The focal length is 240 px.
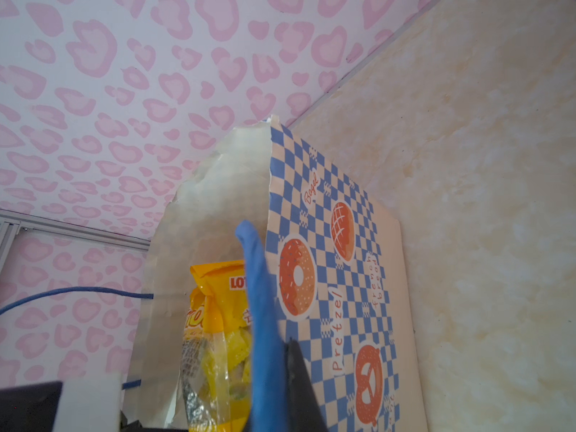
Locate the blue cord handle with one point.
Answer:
(259, 318)

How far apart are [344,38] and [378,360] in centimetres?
51.5

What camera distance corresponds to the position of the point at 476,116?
0.337 m

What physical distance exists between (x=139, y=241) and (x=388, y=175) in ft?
3.018

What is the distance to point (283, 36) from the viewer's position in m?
0.454

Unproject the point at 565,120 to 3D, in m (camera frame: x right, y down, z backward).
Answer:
(0.313, -0.101, -0.279)

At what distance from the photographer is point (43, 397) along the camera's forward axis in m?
0.083

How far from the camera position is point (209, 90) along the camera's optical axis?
51.1 cm

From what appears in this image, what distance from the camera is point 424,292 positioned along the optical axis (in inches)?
12.69

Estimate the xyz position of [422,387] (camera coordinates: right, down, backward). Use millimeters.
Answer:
(164, 197, -297)

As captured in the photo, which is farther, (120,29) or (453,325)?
(120,29)

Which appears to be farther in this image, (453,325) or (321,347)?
(453,325)

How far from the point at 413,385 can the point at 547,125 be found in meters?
0.320

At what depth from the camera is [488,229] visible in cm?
29.8

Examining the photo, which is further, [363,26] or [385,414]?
[363,26]

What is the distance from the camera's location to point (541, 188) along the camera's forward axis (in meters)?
0.277

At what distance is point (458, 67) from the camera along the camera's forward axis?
0.370 m

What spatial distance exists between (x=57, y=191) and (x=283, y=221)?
2.712ft
